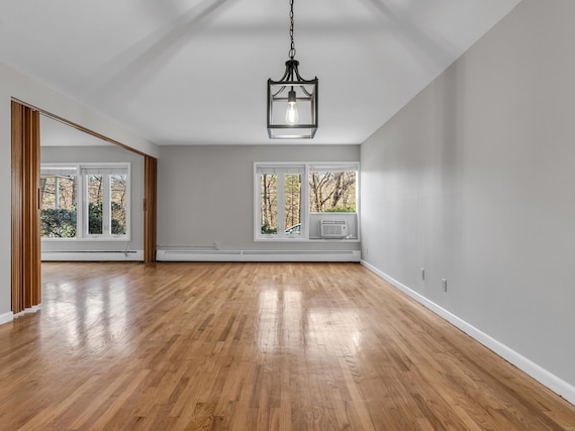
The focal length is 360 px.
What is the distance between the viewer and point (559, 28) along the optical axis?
2220 millimetres

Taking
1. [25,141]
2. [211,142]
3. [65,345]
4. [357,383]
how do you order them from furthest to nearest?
[211,142], [25,141], [65,345], [357,383]

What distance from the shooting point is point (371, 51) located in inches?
135

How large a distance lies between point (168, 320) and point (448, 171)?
125 inches

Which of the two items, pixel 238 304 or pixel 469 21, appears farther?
pixel 238 304

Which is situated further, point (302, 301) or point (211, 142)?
point (211, 142)

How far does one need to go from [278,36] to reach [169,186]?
5.50m

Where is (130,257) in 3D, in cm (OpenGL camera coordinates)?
(-348, -94, -788)

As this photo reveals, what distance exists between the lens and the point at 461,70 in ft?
11.3

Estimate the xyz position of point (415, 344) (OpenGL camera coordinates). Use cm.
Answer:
(103, -104, -293)

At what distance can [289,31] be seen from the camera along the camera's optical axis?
3031 millimetres

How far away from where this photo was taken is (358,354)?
269 cm

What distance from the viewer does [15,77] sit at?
144 inches

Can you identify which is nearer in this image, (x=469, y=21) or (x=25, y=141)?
(x=469, y=21)

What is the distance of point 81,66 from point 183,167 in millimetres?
4246

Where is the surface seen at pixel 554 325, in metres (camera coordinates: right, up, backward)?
(1.62, -0.67, -2.24)

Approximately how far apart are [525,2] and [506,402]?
2.59 m

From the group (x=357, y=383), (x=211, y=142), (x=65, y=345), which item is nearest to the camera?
(x=357, y=383)

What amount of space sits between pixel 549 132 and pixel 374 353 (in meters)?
1.88

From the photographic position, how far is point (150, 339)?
9.71 ft

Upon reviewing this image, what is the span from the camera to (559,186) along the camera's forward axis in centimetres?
221

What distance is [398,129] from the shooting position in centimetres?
532

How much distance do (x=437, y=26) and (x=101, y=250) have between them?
25.1 feet
